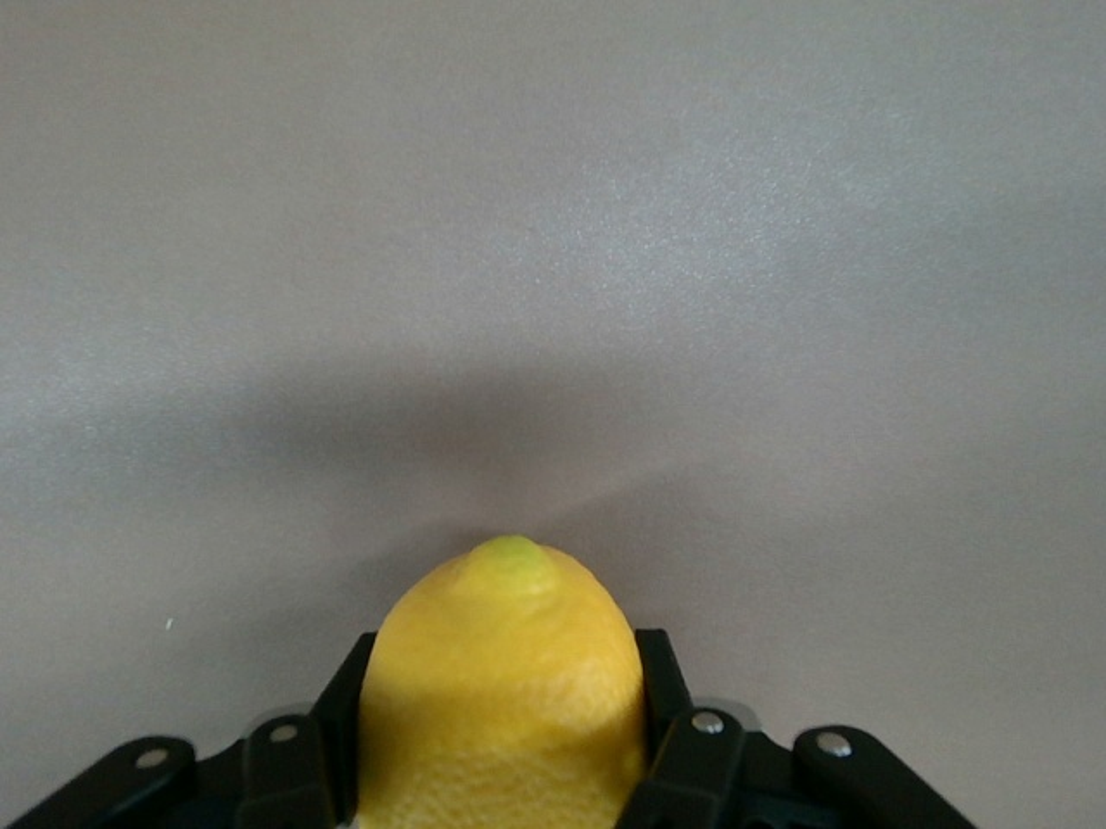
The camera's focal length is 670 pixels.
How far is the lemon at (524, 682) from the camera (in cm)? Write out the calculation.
Physical span ≈ 5.3 cm
Endpoints: (365, 682), (641, 682)
Apparent span = 641 - 365 = 276 px
Depth = focal length × physical span / apparent span = 670 × 5.3 / 276 = 12.9 cm
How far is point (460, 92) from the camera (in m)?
0.164
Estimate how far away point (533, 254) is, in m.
0.169
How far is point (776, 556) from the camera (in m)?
0.179
